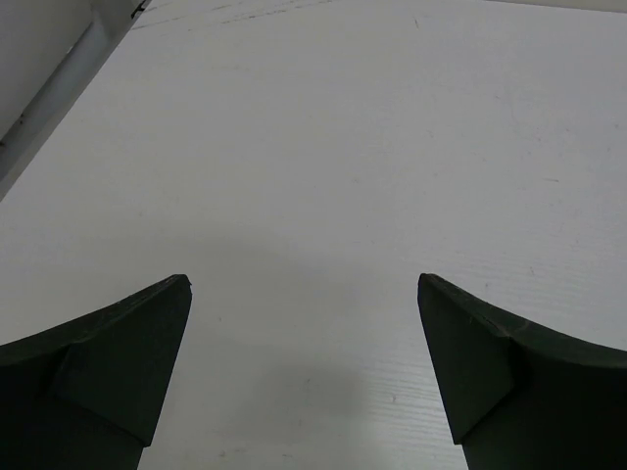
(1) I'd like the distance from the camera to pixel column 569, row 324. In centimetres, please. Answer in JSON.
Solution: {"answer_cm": 22.6}
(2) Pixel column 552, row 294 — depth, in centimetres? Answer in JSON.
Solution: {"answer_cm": 23.6}
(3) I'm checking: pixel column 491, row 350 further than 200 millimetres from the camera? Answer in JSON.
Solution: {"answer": false}
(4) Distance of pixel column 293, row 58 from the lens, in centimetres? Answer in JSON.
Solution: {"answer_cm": 36.5}
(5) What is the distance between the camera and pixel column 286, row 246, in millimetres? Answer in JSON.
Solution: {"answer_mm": 252}
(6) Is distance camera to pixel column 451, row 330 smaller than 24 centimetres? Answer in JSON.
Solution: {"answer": true}
